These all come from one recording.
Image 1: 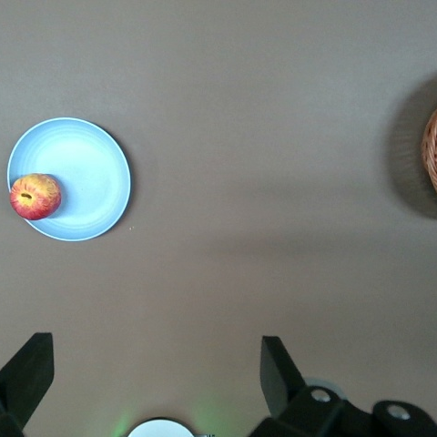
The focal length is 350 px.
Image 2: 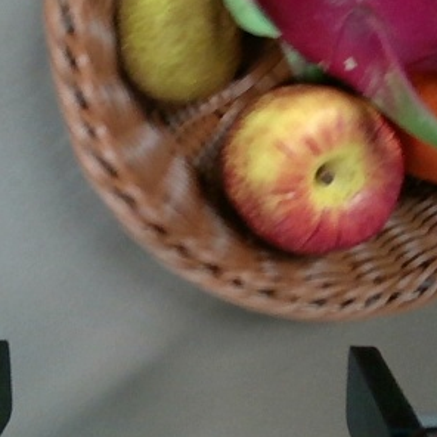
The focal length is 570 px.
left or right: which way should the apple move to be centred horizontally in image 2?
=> left
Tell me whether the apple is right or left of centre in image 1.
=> left
